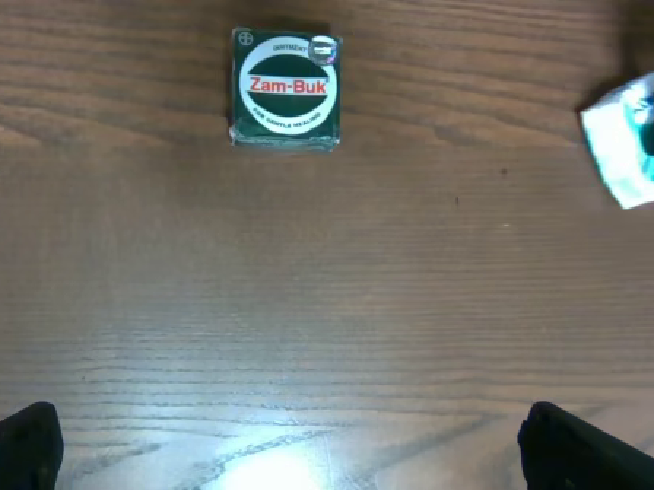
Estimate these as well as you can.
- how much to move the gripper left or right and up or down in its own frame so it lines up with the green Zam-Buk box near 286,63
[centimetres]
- left by 0.1 cm, up by 5.6 cm
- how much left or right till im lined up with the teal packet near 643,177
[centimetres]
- right by 23.0 cm
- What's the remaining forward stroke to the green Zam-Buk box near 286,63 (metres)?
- 0.222 m
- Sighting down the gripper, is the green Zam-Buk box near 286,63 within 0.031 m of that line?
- no
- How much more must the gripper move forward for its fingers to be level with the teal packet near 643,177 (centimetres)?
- 22.8 cm
